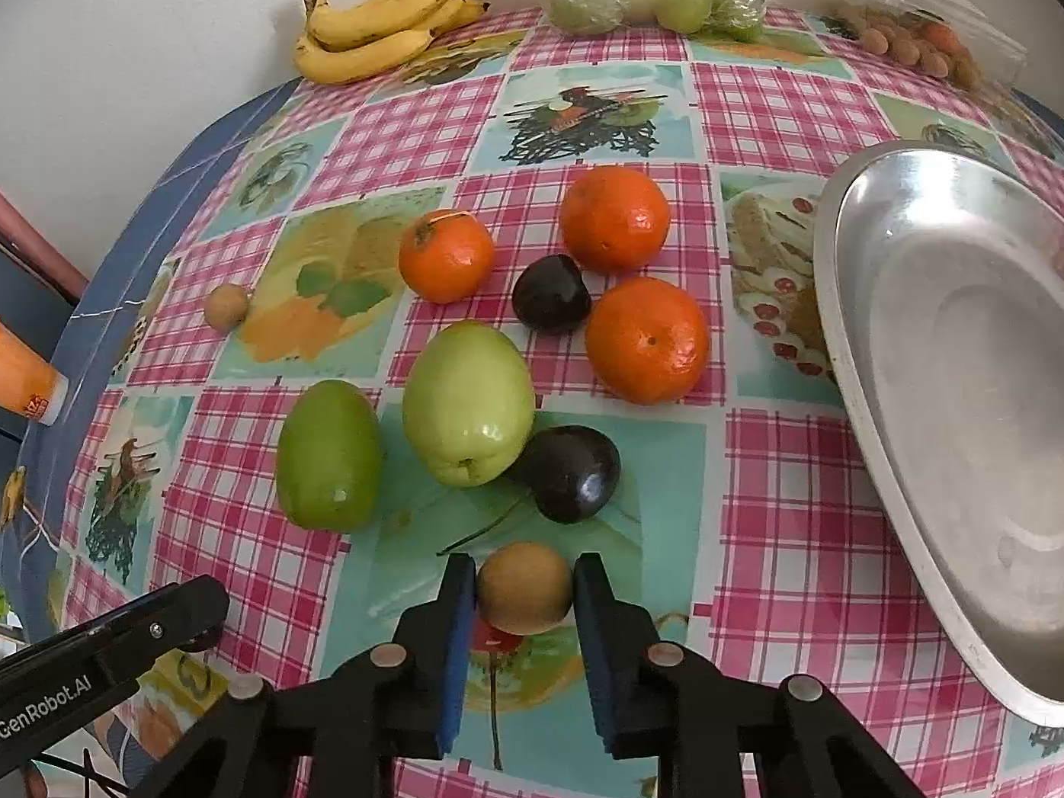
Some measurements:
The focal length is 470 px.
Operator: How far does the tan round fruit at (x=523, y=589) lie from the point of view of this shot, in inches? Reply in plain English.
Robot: The camera is separated from the tan round fruit at (x=523, y=589) by 4.4 inches.
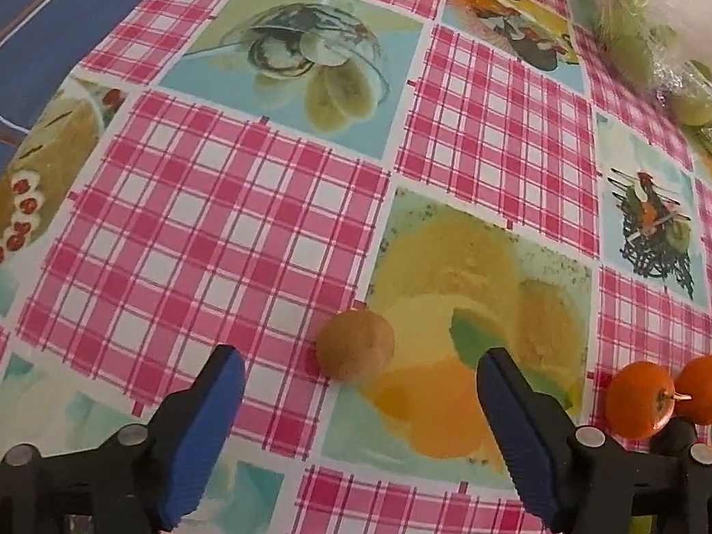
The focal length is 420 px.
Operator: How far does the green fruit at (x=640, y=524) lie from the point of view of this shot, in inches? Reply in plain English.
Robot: The camera is separated from the green fruit at (x=640, y=524) by 5.1 inches.
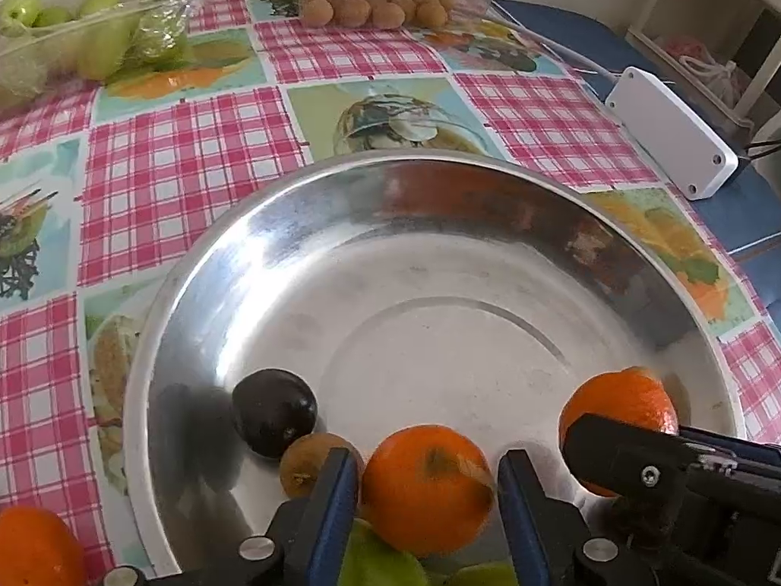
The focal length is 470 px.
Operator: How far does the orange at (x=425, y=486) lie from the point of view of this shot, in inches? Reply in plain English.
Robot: The camera is separated from the orange at (x=425, y=486) by 4.3 inches.
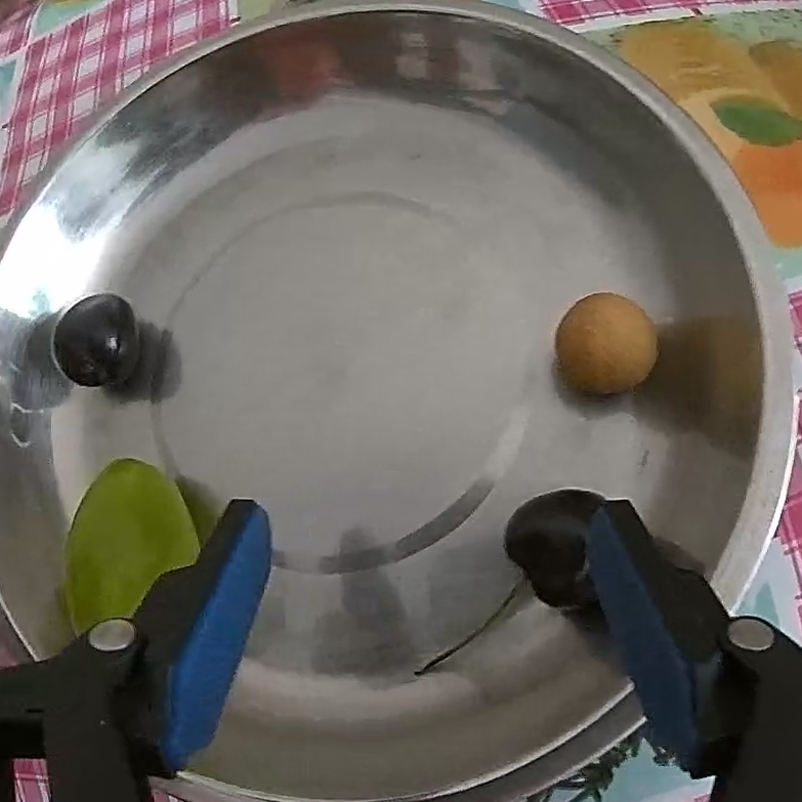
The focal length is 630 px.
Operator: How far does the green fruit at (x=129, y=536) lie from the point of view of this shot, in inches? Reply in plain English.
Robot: The camera is separated from the green fruit at (x=129, y=536) by 5.3 inches.
